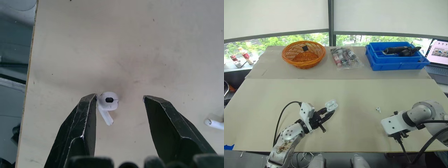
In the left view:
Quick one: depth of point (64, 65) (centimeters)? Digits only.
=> 10.6
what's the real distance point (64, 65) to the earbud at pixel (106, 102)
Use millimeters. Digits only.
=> 44
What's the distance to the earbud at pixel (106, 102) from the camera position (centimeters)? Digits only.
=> 11.1
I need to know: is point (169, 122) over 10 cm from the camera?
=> No.
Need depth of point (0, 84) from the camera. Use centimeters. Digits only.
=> 72.1
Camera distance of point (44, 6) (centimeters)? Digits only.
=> 9.4
